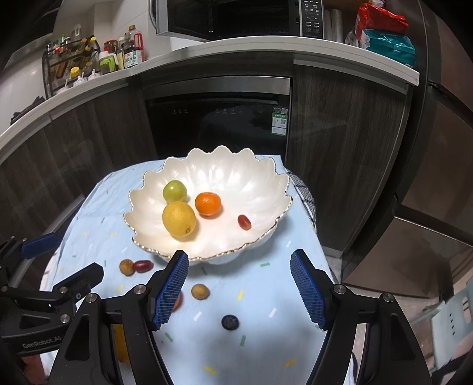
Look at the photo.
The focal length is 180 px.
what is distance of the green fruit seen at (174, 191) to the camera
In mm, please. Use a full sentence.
The distance from the camera to the green fruit seen at (174, 191) is 327 mm.
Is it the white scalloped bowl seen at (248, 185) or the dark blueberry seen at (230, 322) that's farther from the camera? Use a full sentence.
Between the dark blueberry seen at (230, 322) and the white scalloped bowl seen at (248, 185), the one that lies farther from the camera is the white scalloped bowl.
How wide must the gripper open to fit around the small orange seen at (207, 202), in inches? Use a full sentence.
The span of the small orange seen at (207, 202) from edge to edge is 1.8 in.
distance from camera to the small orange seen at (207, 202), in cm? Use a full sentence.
The distance from the camera to the small orange seen at (207, 202) is 30.5 cm.
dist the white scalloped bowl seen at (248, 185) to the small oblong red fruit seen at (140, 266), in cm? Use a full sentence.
The small oblong red fruit seen at (140, 266) lies at a distance from the white scalloped bowl seen at (248, 185) of about 25.3 cm.
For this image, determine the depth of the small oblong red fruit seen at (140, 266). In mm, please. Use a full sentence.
The depth of the small oblong red fruit seen at (140, 266) is 243 mm.
